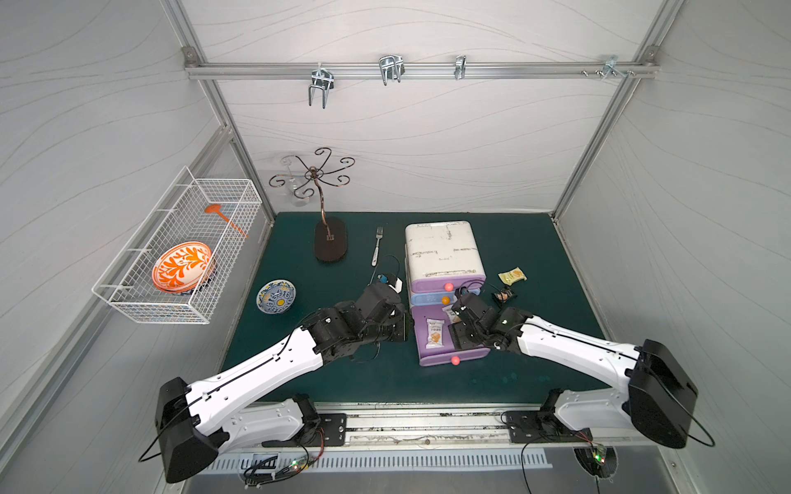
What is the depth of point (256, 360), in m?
0.455
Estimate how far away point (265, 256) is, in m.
1.100
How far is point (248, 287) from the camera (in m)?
1.068
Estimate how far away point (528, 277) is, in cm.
103.0
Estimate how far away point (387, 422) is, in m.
0.763
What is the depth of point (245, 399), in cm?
42.2
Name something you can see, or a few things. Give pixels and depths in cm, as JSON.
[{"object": "gold cookie packet two", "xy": [509, 278], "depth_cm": 103.1}, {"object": "black metal mug tree", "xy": [330, 237], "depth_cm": 112.9}, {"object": "blue yellow patterned bowl", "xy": [276, 296], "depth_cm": 97.5}, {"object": "silver fork", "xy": [379, 234], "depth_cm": 116.2}]
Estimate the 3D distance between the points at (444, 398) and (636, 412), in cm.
46.0
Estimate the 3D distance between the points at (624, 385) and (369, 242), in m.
0.859
